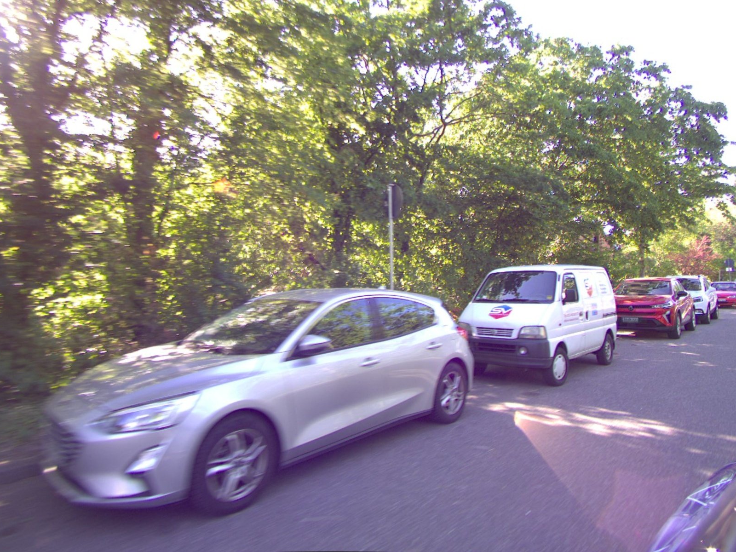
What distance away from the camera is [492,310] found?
718 centimetres

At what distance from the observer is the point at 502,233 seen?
506 inches

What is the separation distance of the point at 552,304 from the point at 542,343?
650 millimetres

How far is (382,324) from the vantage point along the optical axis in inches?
178

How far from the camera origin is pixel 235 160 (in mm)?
5729

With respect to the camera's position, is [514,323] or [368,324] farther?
[514,323]

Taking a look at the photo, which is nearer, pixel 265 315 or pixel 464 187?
pixel 265 315

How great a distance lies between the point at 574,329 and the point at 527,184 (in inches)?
192

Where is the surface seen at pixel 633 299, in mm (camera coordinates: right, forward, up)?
(6907, 12497, -595)

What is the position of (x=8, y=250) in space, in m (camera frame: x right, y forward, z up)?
(-4.24, 5.09, 0.30)

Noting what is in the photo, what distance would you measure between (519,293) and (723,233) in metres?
60.3

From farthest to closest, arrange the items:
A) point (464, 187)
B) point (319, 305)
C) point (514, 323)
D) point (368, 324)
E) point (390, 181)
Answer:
point (464, 187) → point (390, 181) → point (514, 323) → point (368, 324) → point (319, 305)

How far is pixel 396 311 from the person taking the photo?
4.68m

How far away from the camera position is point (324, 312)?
12.4ft

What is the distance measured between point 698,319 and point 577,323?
9.60m

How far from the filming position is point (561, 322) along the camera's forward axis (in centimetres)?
682

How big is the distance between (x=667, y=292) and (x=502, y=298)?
6743mm

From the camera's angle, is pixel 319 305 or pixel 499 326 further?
pixel 499 326

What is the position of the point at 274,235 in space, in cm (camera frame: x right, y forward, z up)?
(-222, 1066, 93)

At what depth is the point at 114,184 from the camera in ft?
17.2

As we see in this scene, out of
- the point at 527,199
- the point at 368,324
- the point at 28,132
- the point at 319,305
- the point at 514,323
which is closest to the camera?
the point at 319,305

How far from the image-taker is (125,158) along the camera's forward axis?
6109 millimetres

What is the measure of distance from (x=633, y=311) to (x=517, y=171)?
5.05 meters
